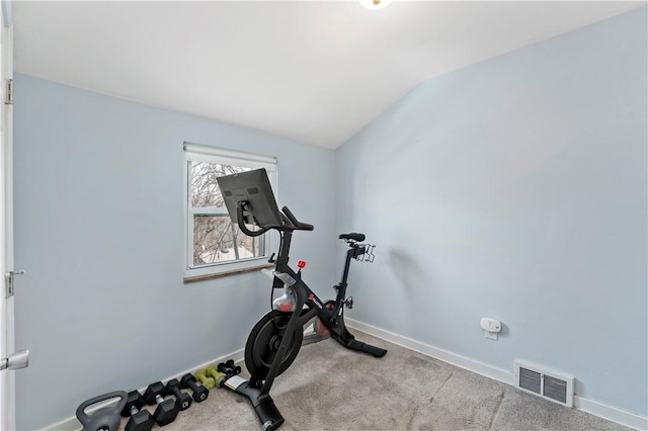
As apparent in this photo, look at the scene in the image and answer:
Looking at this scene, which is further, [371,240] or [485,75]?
[371,240]

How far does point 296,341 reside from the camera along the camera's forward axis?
2.12 metres

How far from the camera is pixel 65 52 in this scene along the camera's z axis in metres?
1.52

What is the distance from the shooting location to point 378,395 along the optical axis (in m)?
2.05

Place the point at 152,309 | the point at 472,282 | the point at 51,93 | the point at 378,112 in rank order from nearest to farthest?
the point at 51,93, the point at 152,309, the point at 472,282, the point at 378,112

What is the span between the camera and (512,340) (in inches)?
86.7

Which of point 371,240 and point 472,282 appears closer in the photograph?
point 472,282

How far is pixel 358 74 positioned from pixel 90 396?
2.83m

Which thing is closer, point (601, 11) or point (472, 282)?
point (601, 11)

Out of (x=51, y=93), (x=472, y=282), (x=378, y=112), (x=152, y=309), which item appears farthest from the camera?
(x=378, y=112)

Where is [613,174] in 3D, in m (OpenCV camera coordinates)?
(1.81, -0.26, 1.82)

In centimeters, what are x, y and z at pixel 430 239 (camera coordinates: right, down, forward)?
(97, 22, 263)

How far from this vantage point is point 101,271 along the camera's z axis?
1.80m

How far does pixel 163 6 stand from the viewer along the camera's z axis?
144cm

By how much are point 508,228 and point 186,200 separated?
96.9 inches

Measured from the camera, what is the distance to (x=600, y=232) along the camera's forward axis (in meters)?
1.85

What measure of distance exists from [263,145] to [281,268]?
123 cm

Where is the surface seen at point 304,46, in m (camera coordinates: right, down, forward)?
(-0.13, -1.10, 1.88)

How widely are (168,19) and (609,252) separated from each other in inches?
115

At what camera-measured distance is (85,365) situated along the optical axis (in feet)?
5.74

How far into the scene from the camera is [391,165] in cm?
290

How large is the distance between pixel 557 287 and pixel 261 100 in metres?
2.55

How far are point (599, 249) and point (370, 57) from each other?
2001 millimetres
